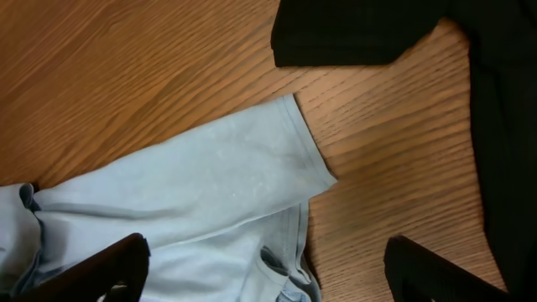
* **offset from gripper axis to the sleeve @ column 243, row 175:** 22 mm to the left; 57 mm down
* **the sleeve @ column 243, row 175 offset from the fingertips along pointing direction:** 150 mm
